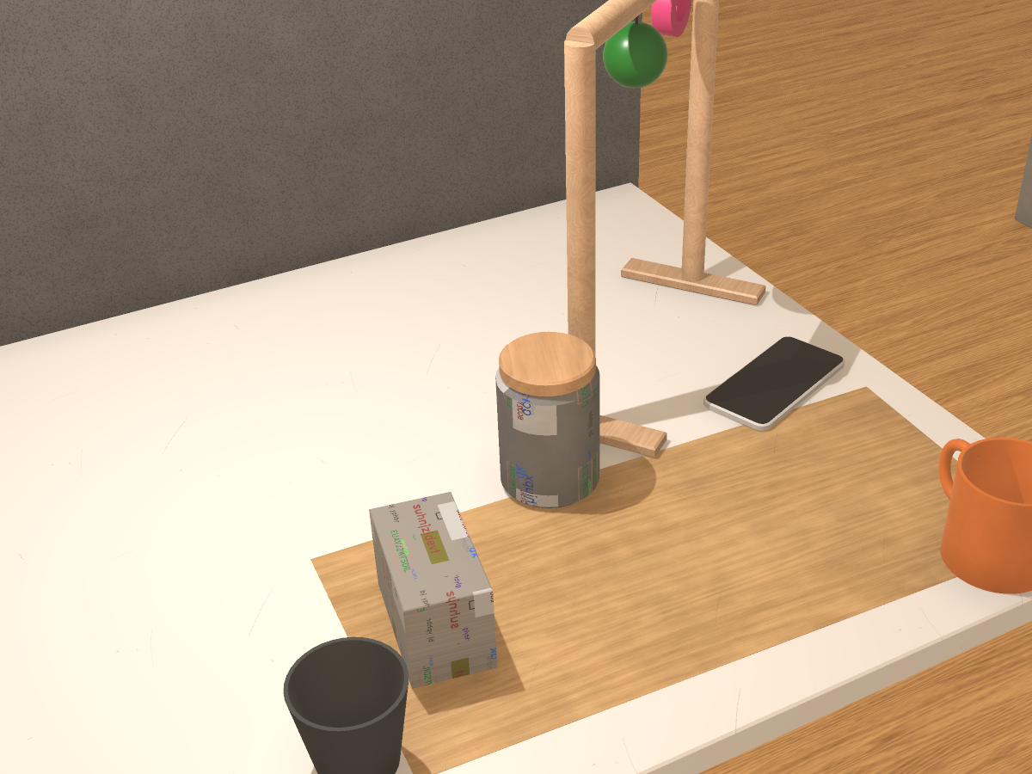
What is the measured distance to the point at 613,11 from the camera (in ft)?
3.44

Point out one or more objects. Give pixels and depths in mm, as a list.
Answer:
- ball [635,55]: 1110 mm
- mug [985,521]: 1005 mm

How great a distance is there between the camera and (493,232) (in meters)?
1.57

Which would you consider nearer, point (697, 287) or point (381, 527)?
point (381, 527)

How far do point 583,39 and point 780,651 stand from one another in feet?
1.64

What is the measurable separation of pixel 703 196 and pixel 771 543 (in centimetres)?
44.1

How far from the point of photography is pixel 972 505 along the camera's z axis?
100.9cm

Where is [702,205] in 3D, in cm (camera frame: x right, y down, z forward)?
(19.9, -19.4, 138.3)

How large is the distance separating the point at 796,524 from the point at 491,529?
0.860 feet

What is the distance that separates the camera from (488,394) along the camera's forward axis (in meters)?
1.29

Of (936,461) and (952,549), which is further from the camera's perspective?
(936,461)

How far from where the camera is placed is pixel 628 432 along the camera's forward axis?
47.58 inches

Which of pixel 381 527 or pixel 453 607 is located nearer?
pixel 453 607

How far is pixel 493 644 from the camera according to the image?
97.0cm

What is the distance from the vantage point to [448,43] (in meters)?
1.46

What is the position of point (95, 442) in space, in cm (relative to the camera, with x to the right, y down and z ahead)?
(-40.3, 5.3, 124.4)

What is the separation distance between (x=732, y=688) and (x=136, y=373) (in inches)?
28.05

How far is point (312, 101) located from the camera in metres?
1.42
